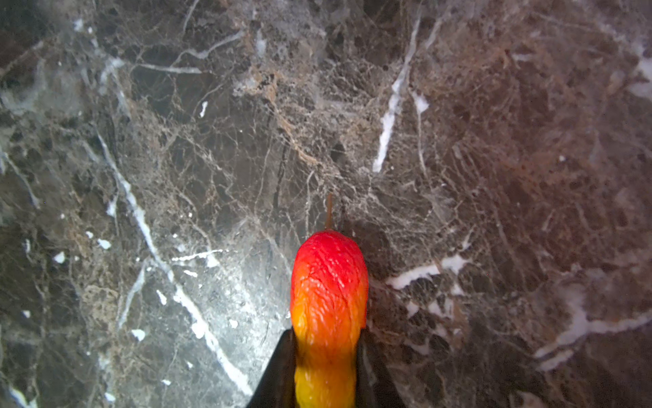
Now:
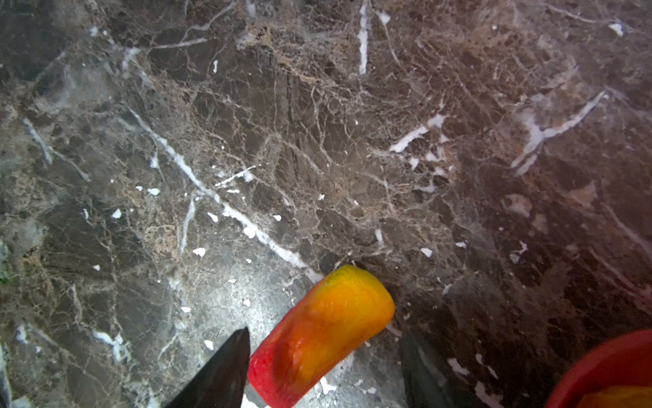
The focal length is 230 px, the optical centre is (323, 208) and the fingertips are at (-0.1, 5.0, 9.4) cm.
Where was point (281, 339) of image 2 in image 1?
out of view
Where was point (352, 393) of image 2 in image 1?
out of view
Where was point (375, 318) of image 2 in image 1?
out of view
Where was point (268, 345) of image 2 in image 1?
out of view
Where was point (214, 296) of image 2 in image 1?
[143, 394]
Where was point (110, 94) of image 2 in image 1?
[81, 108]
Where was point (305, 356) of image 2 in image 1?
out of view
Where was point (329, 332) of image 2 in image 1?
out of view
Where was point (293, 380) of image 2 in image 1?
out of view
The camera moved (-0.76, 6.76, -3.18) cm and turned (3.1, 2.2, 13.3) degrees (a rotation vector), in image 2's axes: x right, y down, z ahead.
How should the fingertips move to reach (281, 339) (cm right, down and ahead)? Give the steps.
Same point in image 1: out of view, so can't triangulate
Depth by eye ≈ 11.0 cm
Right of the camera ≈ -2.0 cm
Down from the camera ≈ 5.8 cm
From the fingertips = (right, down, depth) - fingertips = (-2.0, 5.8, 11.0) - (-0.1, 5.0, 9.4) = (-1.9, 0.8, 1.6) cm
If I closed now, would that point be between the fingertips? maybe
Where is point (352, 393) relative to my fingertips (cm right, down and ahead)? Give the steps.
Same point in image 1: out of view, so can't triangulate
Depth by eye ≈ 13.0 cm
Right of the camera ≈ 1.7 cm
Down from the camera ≈ 9.8 cm
From the fingertips = (right, down, depth) - fingertips = (1.7, 9.8, 13.0) - (-0.1, 5.0, 9.4) = (1.8, 4.8, 3.6) cm
If I closed now, would that point be between the fingertips? no
